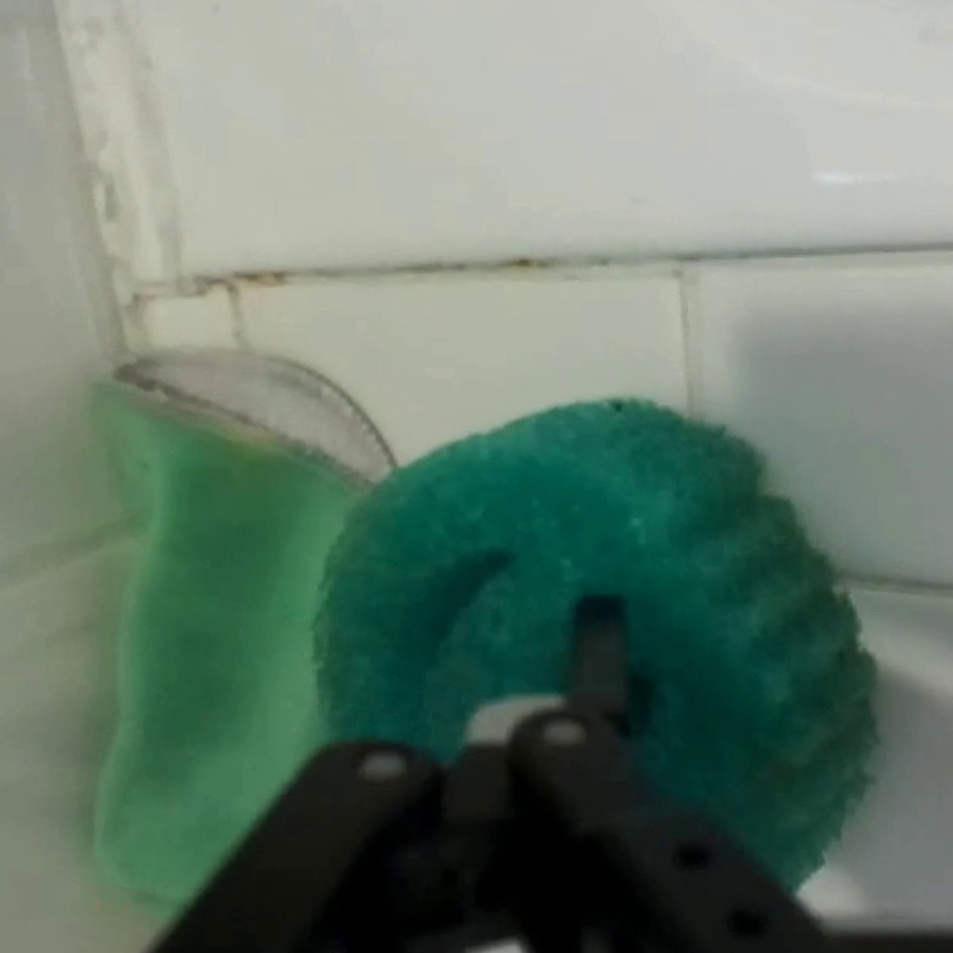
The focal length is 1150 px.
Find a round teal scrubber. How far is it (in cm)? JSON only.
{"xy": [597, 501], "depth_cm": 16.8}
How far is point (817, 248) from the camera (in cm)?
18.6
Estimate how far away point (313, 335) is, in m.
0.241
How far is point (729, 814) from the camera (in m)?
0.166
